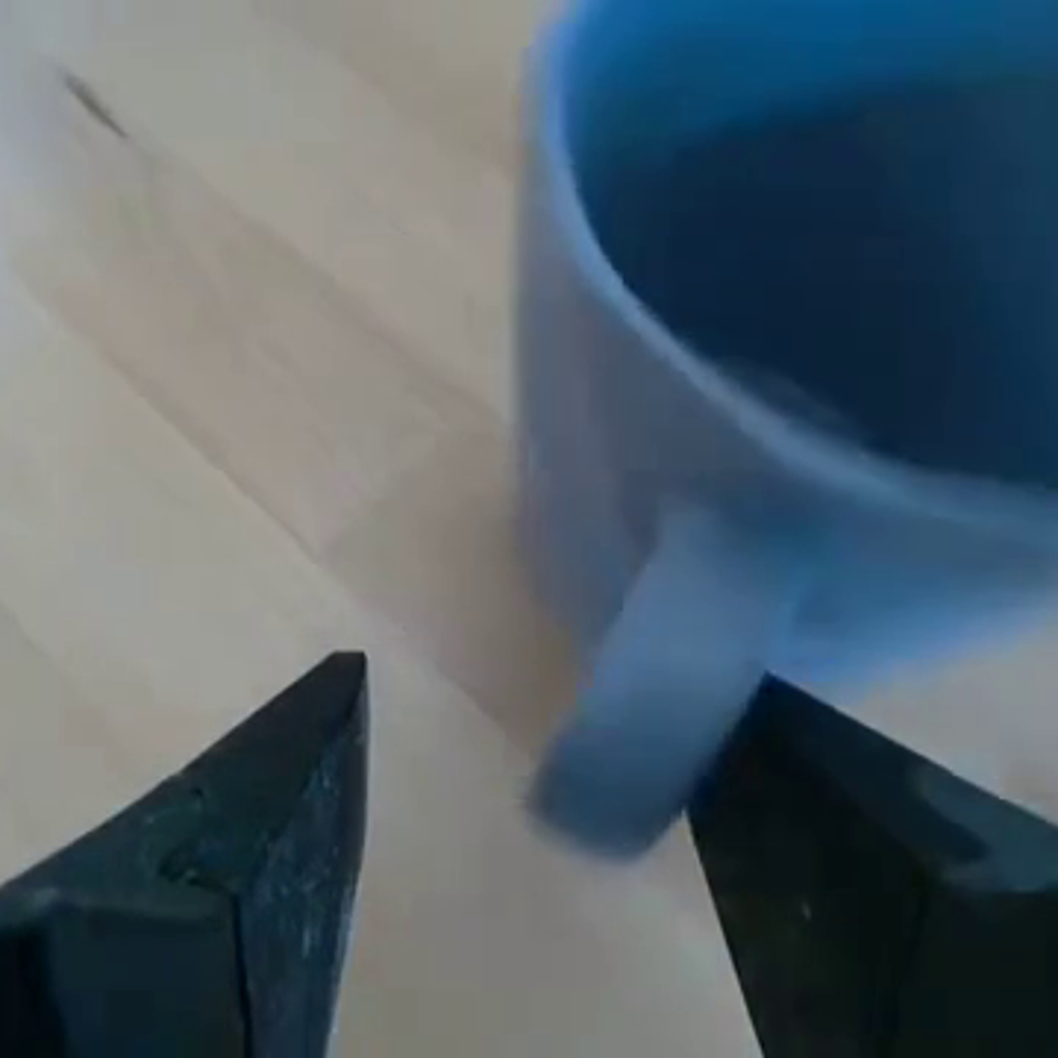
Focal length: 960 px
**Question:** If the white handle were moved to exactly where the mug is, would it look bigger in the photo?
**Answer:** no

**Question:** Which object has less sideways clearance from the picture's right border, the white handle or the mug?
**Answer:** the mug

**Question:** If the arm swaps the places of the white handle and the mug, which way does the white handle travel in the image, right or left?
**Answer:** right

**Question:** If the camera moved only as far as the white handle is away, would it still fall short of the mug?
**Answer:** yes

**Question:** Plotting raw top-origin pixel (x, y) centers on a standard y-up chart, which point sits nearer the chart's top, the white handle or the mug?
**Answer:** the white handle

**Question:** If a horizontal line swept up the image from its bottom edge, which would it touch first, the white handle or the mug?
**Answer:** the white handle

